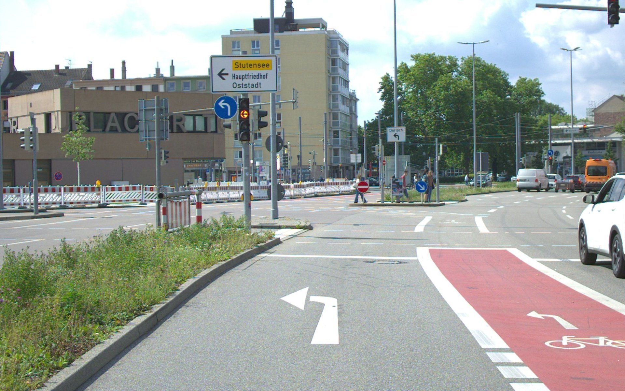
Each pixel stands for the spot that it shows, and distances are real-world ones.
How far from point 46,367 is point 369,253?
13.9 m

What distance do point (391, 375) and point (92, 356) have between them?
2.34 m

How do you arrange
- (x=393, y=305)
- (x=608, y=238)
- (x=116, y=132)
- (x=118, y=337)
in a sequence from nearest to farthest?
(x=118, y=337)
(x=393, y=305)
(x=608, y=238)
(x=116, y=132)

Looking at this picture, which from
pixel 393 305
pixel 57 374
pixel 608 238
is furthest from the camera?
pixel 608 238

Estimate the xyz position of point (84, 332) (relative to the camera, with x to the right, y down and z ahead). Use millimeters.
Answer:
(-1907, 1180, 9417)

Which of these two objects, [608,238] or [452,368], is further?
[608,238]

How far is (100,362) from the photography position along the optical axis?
27.5 feet

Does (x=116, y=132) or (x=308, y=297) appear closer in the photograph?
(x=308, y=297)

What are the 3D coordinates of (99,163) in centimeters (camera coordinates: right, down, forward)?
(-1428, -186, 7546)

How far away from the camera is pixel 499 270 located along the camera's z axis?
59.7ft

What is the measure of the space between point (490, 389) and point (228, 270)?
8951 millimetres

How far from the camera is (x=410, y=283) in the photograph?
15.7m

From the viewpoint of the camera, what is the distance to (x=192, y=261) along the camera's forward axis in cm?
1599

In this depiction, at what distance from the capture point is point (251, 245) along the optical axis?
20507 mm

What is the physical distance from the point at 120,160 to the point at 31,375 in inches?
2751

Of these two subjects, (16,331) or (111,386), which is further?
(16,331)

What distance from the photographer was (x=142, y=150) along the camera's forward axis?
77.4 m

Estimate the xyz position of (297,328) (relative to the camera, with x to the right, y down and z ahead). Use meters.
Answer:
(-0.13, 1.34, 11.00)

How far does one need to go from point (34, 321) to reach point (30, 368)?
276 centimetres

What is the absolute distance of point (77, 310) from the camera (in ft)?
33.6

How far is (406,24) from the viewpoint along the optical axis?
56428 millimetres

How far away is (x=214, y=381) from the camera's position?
27.0 feet

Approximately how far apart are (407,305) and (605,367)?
4.35 m
